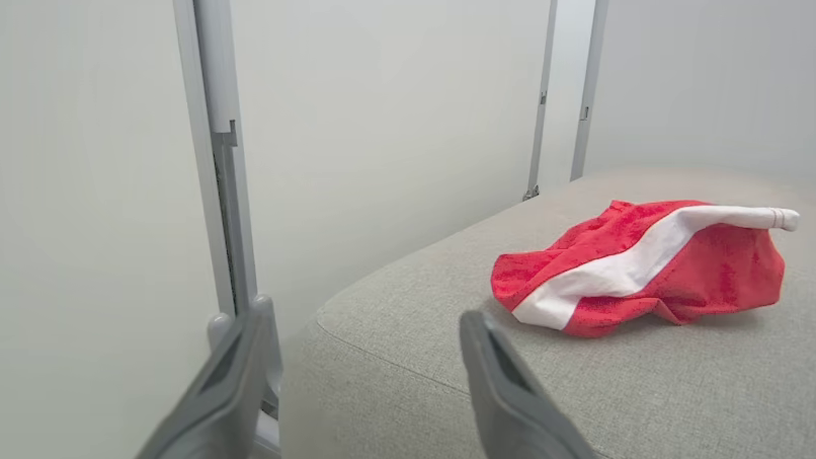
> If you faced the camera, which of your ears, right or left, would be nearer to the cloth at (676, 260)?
left
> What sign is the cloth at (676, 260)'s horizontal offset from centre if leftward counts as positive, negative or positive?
negative
